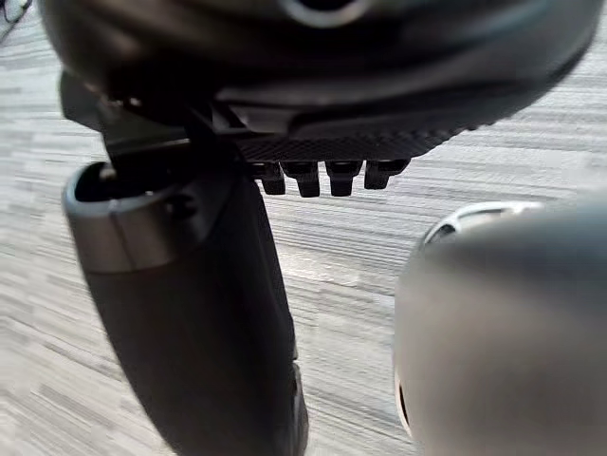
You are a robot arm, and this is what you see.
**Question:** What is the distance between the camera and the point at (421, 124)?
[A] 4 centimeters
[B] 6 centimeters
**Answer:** [B]

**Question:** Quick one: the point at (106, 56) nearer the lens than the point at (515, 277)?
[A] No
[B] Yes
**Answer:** [B]

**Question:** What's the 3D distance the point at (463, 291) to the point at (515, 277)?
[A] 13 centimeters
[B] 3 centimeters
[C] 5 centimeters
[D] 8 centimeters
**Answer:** [B]

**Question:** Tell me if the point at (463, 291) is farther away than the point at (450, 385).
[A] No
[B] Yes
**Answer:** [B]

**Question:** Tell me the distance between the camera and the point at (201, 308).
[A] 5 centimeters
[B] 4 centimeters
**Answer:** [A]

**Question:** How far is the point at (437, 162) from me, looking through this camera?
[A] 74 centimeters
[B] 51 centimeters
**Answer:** [B]

